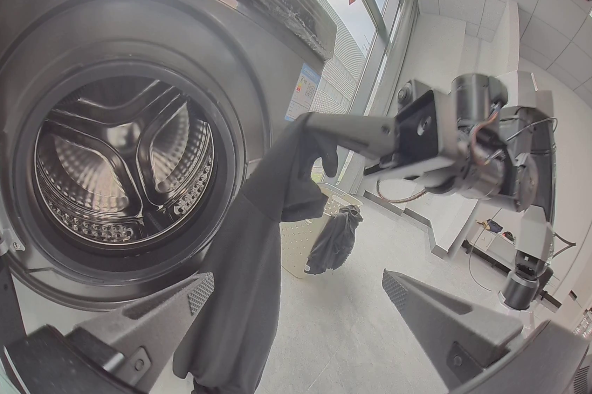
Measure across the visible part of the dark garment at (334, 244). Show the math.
True span ≈ 31.4 cm
Opposite edges: (317, 274), (356, 206)
Apparent span = √((356 - 317)² + (274 - 206)²) = 78 px
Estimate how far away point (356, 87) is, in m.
1.813
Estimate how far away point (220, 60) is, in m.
0.196
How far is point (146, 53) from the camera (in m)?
0.132
